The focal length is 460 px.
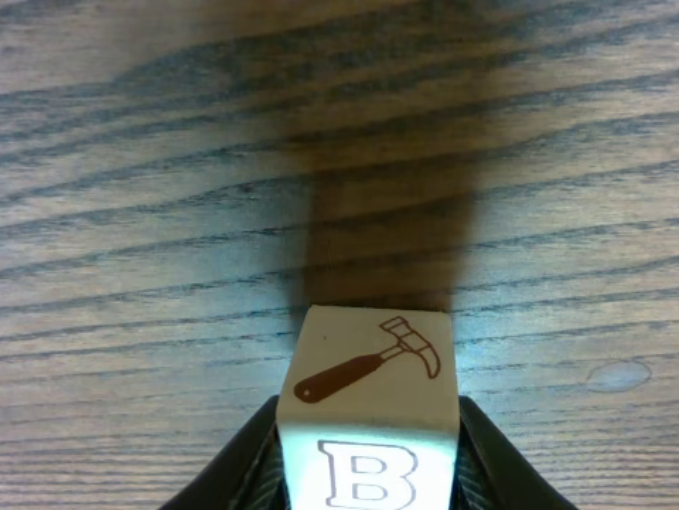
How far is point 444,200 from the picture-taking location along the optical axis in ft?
0.280

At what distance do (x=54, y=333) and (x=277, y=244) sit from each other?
60mm

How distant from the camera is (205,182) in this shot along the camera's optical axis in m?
0.087

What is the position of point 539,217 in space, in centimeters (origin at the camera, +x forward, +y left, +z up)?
(8.6, -3.8, 0.7)

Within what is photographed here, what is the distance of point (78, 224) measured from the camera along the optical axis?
0.308 feet

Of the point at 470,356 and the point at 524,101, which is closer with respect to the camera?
the point at 524,101

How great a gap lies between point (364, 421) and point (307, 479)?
0.059 ft

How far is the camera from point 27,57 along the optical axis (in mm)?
77

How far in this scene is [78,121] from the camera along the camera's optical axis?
0.271 feet

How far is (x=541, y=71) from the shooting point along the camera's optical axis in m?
0.072

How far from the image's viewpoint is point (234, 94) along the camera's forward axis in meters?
0.078

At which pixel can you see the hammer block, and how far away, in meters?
(372, 371), 0.086 meters

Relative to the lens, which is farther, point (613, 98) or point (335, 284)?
point (335, 284)

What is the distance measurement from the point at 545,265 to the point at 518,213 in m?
0.014

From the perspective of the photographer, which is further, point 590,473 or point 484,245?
point 590,473

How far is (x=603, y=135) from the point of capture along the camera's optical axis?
0.076 m

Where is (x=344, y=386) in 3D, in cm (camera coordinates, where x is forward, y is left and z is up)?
(8.3, -0.1, -2.4)

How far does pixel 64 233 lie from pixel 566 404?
0.121 m
